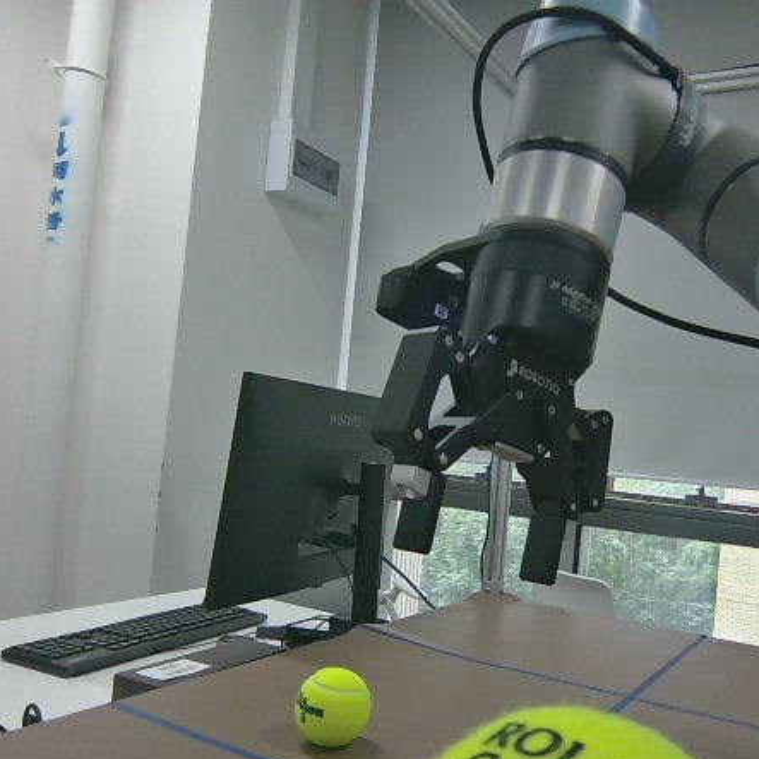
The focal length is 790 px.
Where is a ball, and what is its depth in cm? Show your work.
Pixel: (331, 710)
Edges: (332, 667), (332, 746)
Span in the image = 746 − 667 = 79 px
Physical span ≈ 6.7 cm
Distance from the camera = focal length × physical span ÷ span in the image = 790 × 6.7 ÷ 79 = 67.0 cm
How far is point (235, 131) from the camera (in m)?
2.531
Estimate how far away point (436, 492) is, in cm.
38.1
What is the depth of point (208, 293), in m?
2.475
